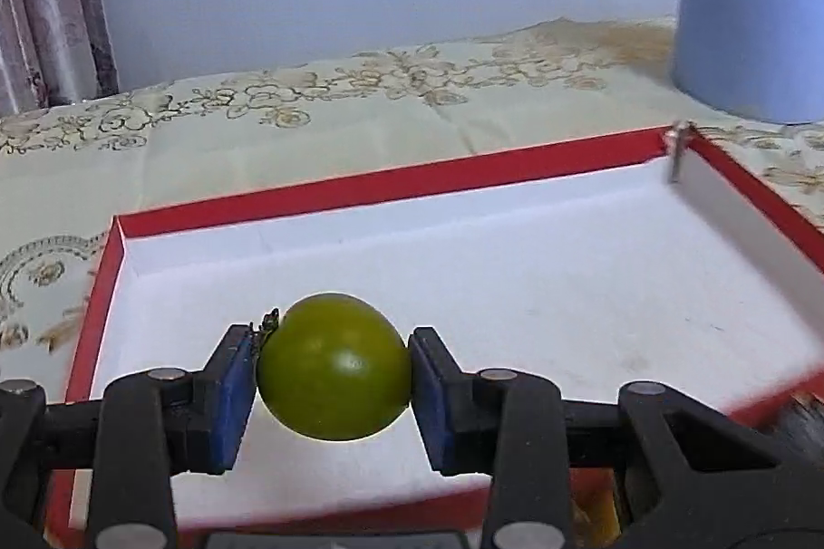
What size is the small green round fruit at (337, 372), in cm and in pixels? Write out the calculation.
Physical size: about 3.1 cm
Opposite edges: (276, 328), (397, 416)
Apparent size = sqrt((397 - 276)^2 + (416 - 328)^2) = 150 px
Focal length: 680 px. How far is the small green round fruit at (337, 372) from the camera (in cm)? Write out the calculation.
Depth = focal length * physical size / apparent size = 680 * 3.1 / 150 = 14.1 cm
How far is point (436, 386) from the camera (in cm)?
11.1
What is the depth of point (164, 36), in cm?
125.2
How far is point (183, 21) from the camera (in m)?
1.23
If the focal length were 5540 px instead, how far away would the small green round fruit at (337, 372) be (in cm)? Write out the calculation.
Depth = focal length * physical size / apparent size = 5540 * 3.1 / 150 = 114.5 cm
